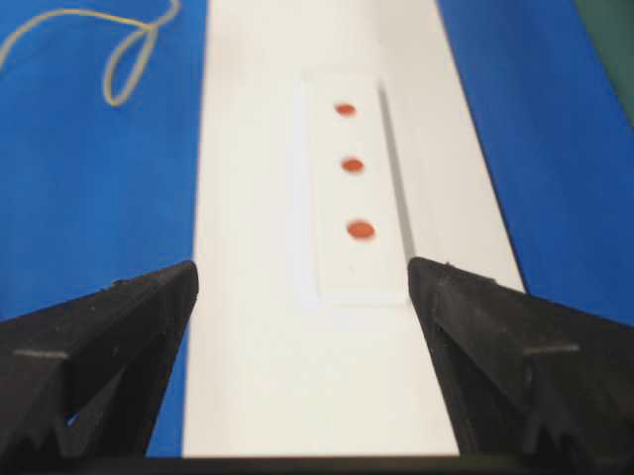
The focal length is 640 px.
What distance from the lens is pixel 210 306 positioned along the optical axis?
400 mm

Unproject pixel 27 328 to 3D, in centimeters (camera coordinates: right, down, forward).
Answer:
(-4.2, 1.2, 9.4)

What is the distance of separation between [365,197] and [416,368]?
5.14 inches

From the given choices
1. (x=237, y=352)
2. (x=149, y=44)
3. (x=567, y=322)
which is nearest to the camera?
(x=567, y=322)

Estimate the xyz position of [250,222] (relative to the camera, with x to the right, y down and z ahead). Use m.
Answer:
(-0.043, -0.017, 0.441)

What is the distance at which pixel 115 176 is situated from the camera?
1.500 ft

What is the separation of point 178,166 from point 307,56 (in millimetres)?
165

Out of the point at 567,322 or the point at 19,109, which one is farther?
the point at 19,109

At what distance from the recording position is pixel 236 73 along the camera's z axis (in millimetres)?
536

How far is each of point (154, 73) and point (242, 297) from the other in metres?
0.228

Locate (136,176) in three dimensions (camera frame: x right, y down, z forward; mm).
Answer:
(-126, -50, 458)

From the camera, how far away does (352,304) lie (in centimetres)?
40.1

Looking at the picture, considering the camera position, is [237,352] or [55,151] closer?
[237,352]

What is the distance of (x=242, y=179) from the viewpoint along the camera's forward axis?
464 mm

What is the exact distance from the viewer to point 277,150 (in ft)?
1.582

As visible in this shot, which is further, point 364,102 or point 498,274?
point 364,102

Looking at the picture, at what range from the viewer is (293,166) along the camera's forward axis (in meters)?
0.473

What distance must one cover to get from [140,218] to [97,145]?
0.079 metres

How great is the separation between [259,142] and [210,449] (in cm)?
23.5

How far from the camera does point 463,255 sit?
427 millimetres

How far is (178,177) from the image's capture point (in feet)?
1.505

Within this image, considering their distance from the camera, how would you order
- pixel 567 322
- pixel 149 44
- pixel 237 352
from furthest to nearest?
pixel 149 44 → pixel 237 352 → pixel 567 322
